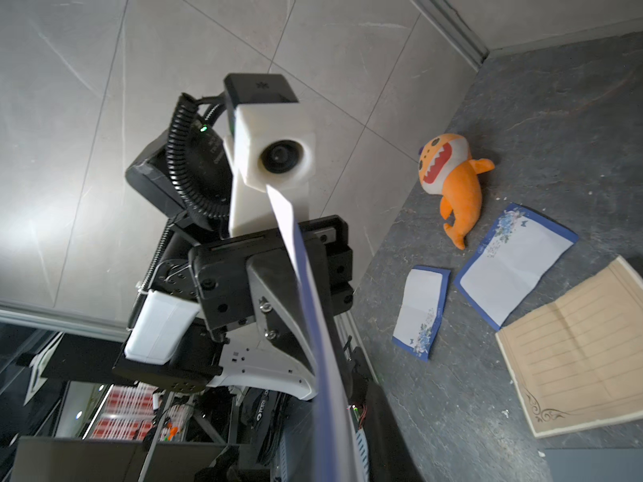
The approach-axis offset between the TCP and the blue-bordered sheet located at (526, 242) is 0.316 meters.
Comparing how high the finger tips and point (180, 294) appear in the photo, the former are lower.
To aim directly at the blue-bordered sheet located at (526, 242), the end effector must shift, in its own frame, down.
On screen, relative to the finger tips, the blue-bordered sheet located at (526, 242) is higher.
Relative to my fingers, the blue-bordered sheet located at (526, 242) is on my right.
